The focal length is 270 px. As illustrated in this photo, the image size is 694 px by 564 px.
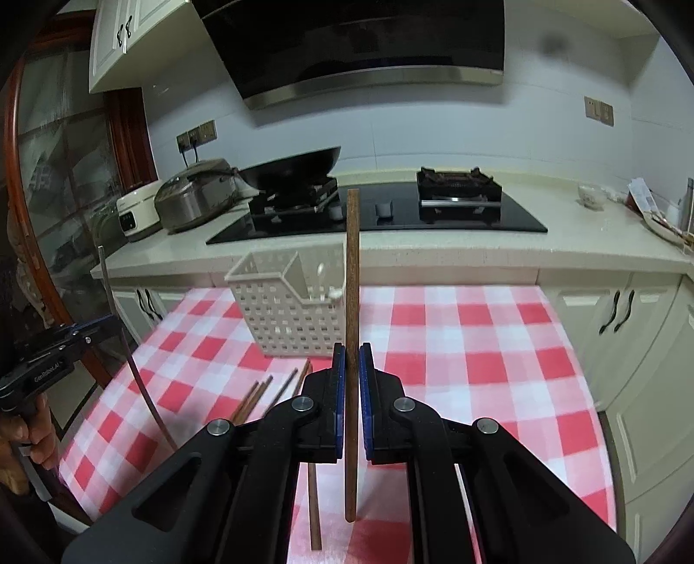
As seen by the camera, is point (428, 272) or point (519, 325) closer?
point (519, 325)

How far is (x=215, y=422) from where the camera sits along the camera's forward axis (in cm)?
6.7

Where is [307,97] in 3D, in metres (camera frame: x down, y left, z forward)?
(-0.710, 0.154, 0.815)

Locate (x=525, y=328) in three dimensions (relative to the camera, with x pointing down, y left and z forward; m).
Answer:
(0.066, -0.281, 0.356)

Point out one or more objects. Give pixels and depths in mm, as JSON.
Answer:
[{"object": "cloth", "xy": [223, 377], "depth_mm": 367}]

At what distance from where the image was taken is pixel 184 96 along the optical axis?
0.847m

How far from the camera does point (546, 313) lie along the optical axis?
370 millimetres

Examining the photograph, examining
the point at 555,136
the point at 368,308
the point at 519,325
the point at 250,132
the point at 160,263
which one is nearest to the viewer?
the point at 519,325

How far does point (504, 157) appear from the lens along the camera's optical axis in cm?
78.6

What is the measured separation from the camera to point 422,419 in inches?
2.87

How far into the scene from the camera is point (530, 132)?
69.8 centimetres

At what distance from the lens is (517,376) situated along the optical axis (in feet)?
0.946

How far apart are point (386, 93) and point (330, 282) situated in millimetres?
790

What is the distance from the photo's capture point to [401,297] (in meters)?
0.477

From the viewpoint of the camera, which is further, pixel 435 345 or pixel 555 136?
pixel 555 136

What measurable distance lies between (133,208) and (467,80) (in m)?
1.363

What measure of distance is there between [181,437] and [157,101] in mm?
1512

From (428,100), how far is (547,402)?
942 mm
